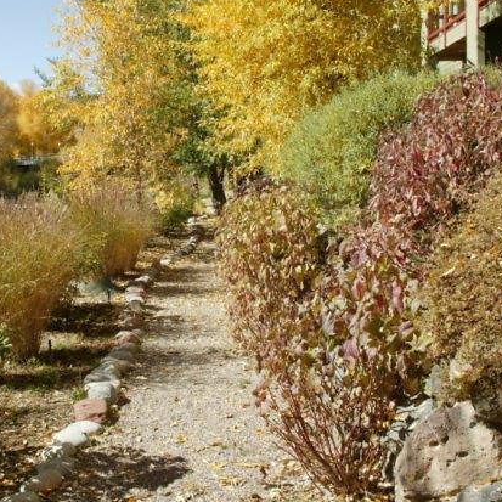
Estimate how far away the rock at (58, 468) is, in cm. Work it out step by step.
Endpoints: (36, 467), (75, 466)
Physical size ≈ 22.4 cm
Apparent size = √((75 − 36)² + (467 − 466)²) = 39 px
Focal length ≈ 720 px
Depth = focal length × physical size / apparent size = 720 × 22.4 / 39 = 413.5 cm
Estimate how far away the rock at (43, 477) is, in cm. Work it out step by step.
Endpoints: (61, 462), (35, 492)
Physical size ≈ 21.8 cm
Apparent size = √((61 − 35)² + (492 − 462)²) = 40 px
Depth = focal length × physical size / apparent size = 720 × 21.8 / 40 = 392.4 cm
